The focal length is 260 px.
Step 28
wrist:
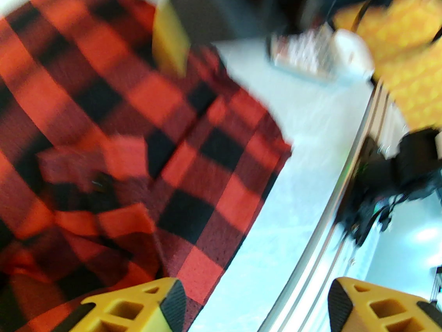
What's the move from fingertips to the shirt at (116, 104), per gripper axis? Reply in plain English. Estimate: 10.3 cm to the left, 3.0 cm up and 14.2 cm forward.
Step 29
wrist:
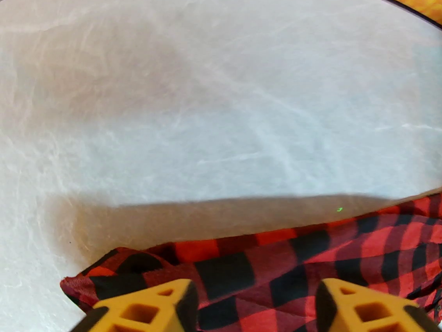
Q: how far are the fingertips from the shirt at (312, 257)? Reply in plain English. 15.8 cm in a straight line.
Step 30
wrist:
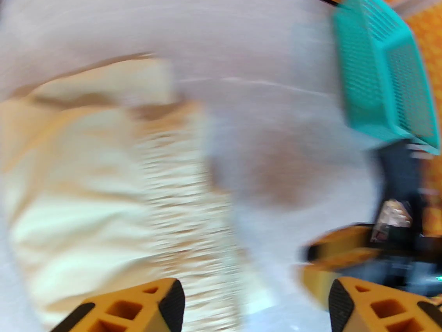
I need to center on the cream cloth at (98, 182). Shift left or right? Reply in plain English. I'm going with left.
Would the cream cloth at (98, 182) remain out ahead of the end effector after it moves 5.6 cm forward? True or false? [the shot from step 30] true
